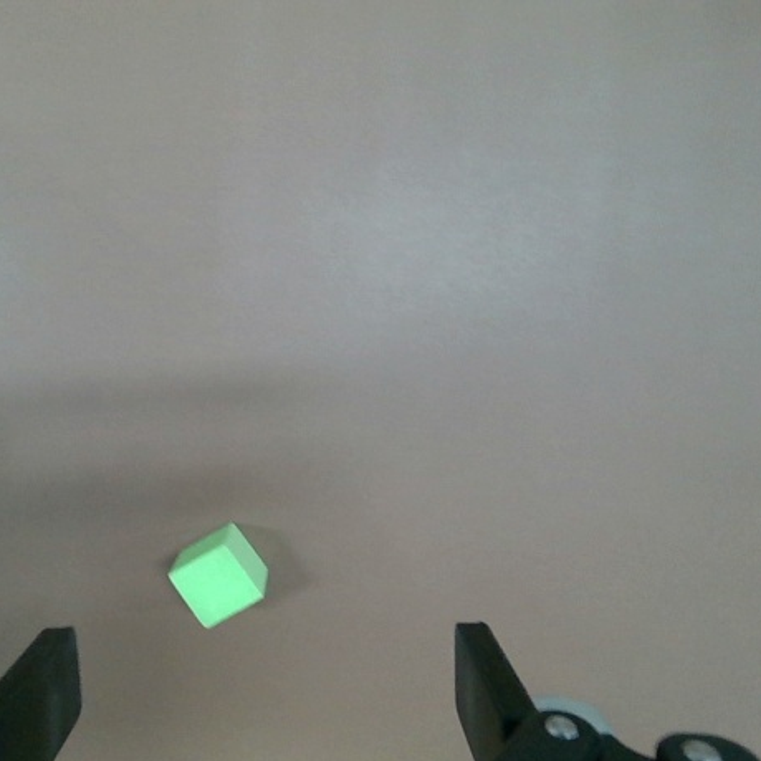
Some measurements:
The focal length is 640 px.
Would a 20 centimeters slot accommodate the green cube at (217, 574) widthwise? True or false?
true

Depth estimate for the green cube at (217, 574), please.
The green cube at (217, 574) is at a depth of 21.9 inches.

